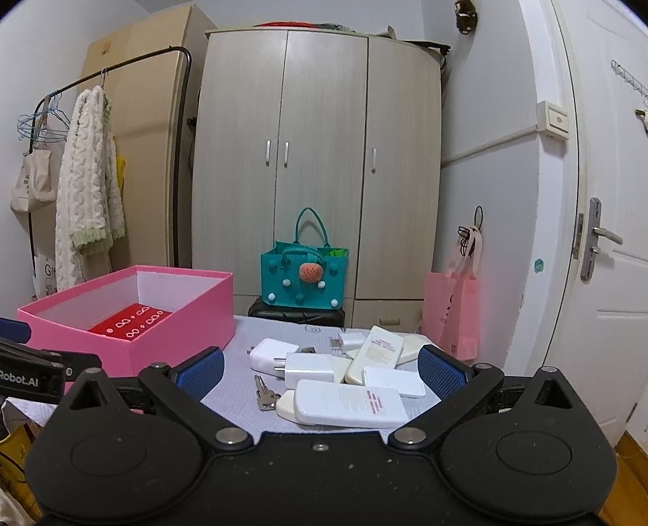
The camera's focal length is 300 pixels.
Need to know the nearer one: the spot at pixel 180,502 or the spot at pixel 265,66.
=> The spot at pixel 180,502
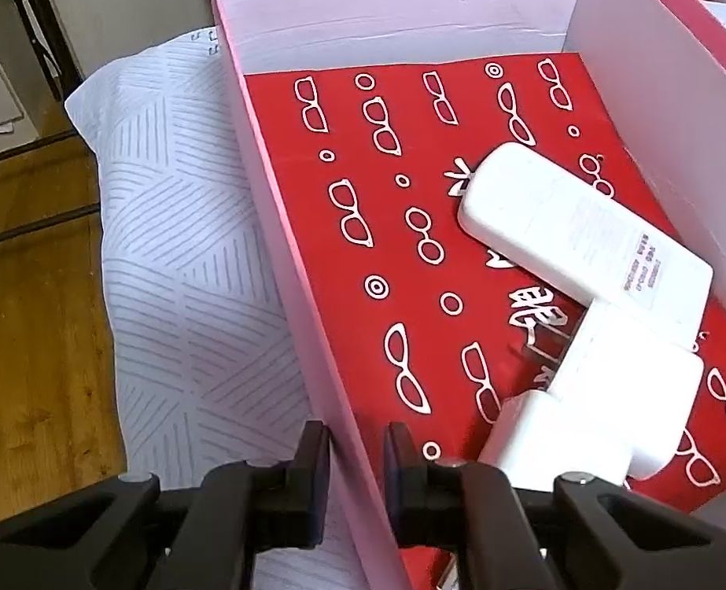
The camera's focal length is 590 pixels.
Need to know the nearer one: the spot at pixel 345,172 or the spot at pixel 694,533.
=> The spot at pixel 694,533
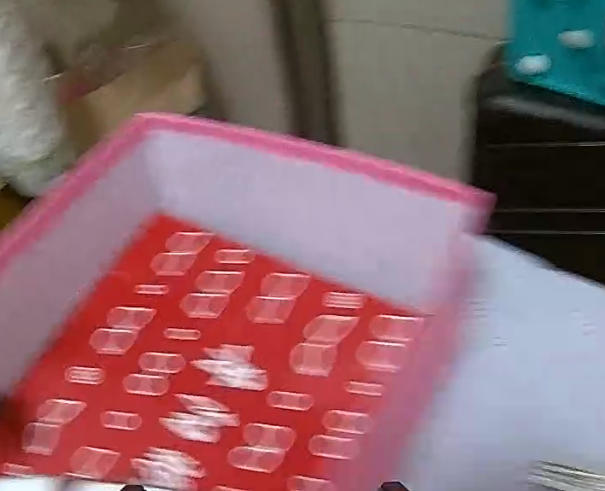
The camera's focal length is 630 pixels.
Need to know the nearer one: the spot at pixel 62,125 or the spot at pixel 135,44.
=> The spot at pixel 62,125
